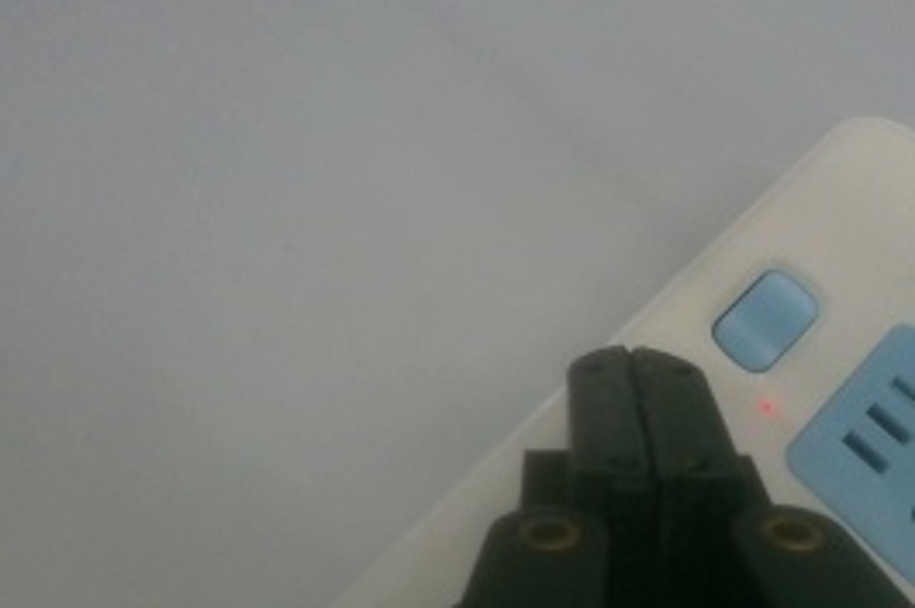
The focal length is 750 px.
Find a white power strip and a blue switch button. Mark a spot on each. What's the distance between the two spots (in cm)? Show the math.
White power strip: pixel (906, 295), depth ~ 12.5 cm
Blue switch button: pixel (764, 312), depth ~ 12.2 cm
Difference across the image ~ 2.5 cm
Depth difference = 12.5 - 12.2 = 0.3 cm
Distance = sqrt(difference across the image**2 + depth difference**2) = sqrt(2.5**2 + 0.3**2) = 2.5 cm
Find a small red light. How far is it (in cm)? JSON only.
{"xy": [764, 409], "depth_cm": 11.7}
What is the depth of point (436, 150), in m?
0.160
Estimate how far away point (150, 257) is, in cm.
14.7
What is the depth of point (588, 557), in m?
0.069
